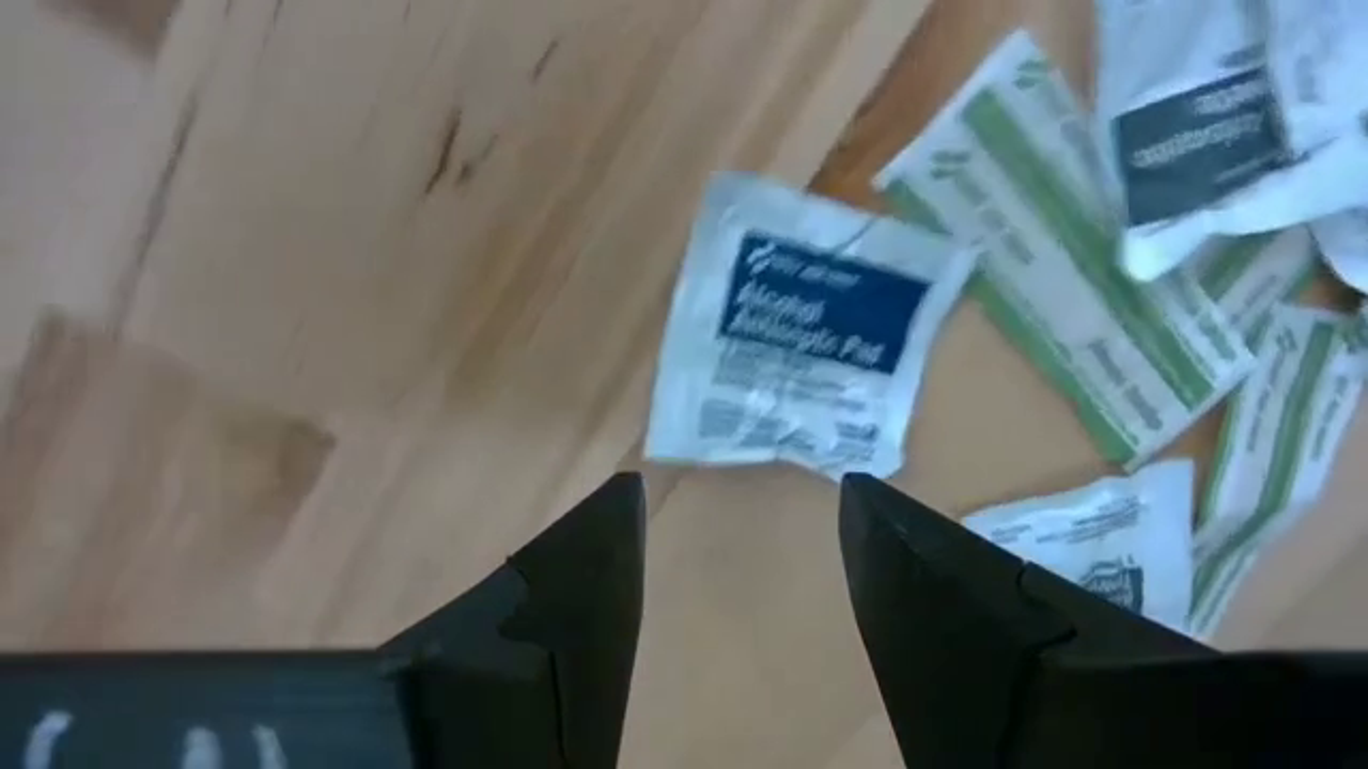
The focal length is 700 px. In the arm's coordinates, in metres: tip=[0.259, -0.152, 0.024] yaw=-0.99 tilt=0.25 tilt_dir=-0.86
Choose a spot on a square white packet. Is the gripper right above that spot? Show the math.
Square white packet: pixel (794, 353)
Going straight down, the gripper lands at: (720, 468)
Offset right in the picture ≈ 0.013 m
Offset up in the picture ≈ 0.021 m
Picture right, in the arm's axes = (cos(yaw), sin(yaw)) = (cos(-0.99), sin(-0.99)) = (0.549, -0.836)
Picture up, in the arm's axes = (-sin(yaw), cos(yaw)) = (0.836, 0.549)
Move = offset right × picture right + offset up × picture up = 0.013 × (0.549, -0.836) + 0.021 × (0.836, 0.549) = (0.025, 0.001) m
Goal = tip + move = (0.259, -0.152) + (0.025, 0.001) = (0.284, -0.151) m
Distance to move = √(0.025² + 0.001²) = 0.025 m
Lined up (within 0.02 m)? 0.025 ≥ 0.02, so no
